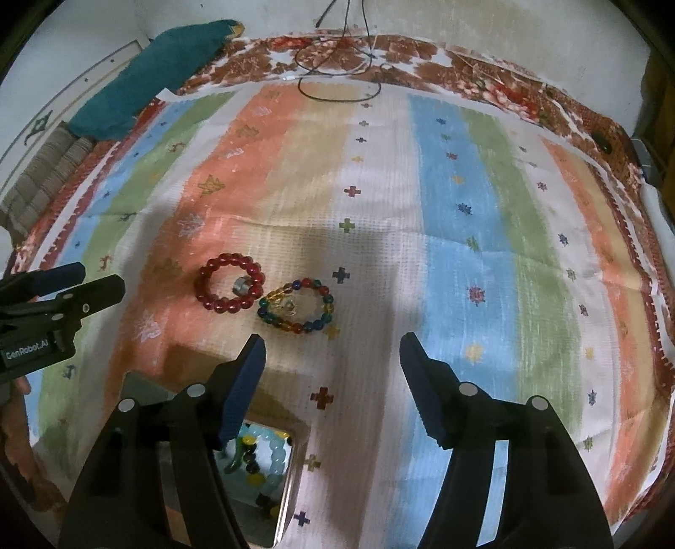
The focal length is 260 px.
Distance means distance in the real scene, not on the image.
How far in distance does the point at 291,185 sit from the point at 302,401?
241 millimetres

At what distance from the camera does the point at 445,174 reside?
31.4 cm

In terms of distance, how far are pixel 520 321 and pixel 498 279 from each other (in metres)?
0.05

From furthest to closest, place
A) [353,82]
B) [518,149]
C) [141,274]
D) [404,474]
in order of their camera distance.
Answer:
[353,82]
[518,149]
[141,274]
[404,474]

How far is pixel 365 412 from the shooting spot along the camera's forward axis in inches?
7.41

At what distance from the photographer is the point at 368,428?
0.18m

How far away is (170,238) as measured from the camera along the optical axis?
10.44 inches

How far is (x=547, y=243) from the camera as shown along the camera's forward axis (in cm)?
26.6

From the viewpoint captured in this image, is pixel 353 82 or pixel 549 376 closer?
pixel 549 376

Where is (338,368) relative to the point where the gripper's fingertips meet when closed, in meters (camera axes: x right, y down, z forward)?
(0.000, 0.040, 0.078)

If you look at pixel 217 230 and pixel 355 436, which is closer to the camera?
pixel 355 436

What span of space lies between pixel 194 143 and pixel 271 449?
1.499ft

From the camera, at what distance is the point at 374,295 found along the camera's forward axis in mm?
236

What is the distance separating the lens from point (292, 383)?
0.665 ft

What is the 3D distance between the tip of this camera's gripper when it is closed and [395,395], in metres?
0.10

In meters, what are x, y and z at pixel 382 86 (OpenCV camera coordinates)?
(0.101, -0.412, 0.447)

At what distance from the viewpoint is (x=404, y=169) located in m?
0.32

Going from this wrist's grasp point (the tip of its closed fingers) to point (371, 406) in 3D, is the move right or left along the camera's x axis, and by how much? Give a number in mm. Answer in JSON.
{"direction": "right", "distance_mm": 27}

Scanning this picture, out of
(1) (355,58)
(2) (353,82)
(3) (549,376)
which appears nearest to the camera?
(3) (549,376)

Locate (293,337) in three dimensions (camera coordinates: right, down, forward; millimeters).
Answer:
(-37, 53, 221)

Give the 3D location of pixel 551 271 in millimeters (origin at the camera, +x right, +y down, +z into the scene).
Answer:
(273, -6, 247)

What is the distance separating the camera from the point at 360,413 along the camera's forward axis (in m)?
0.19

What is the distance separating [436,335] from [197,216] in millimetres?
297

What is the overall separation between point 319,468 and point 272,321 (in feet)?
0.45

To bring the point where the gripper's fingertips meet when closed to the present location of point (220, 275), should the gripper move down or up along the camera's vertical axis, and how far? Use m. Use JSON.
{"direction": "up", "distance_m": 0.037}

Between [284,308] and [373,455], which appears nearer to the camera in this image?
[373,455]

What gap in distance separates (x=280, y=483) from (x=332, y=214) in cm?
26.8
